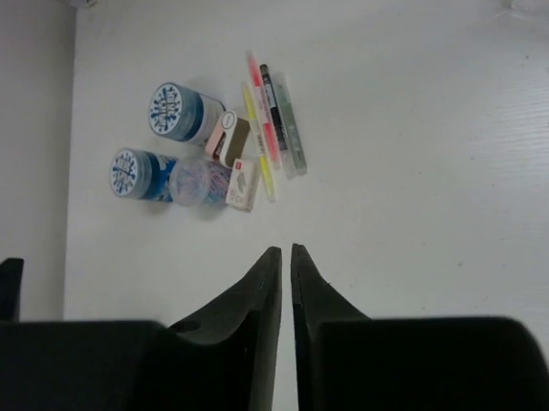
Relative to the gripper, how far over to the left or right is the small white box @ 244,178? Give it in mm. About 57 millimetres left, I think.
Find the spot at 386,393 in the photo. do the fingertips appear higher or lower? The fingertips are higher in the photo.
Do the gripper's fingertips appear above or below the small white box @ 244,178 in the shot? The gripper's fingertips appear below the small white box @ 244,178 in the shot.
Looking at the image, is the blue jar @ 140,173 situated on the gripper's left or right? Left, no doubt.
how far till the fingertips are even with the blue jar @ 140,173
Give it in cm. About 24.1 centimetres along the axis.
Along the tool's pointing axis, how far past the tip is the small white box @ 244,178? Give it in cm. 22.1 centimetres in the pointing direction.
